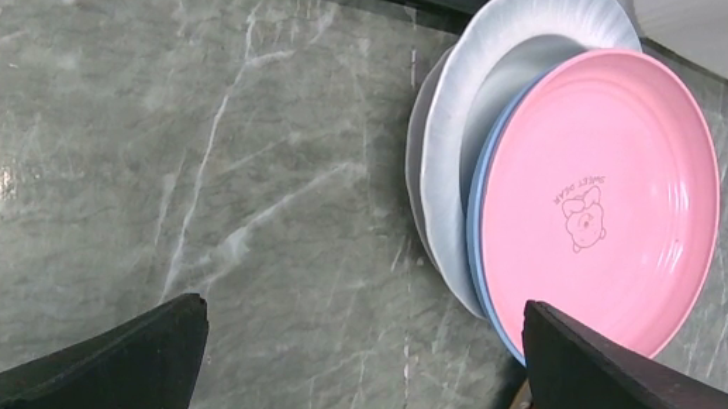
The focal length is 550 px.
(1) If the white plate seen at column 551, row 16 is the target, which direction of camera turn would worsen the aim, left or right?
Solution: left
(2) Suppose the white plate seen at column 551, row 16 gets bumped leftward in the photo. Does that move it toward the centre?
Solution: yes
